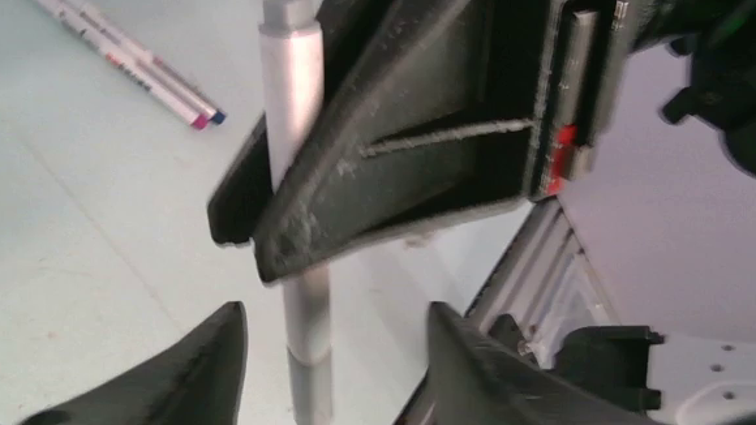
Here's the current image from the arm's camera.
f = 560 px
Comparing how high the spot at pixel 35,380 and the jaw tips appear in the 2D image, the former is lower.
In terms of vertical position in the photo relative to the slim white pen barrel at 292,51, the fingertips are further down.
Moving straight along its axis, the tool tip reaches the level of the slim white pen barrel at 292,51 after 2 centimeters.
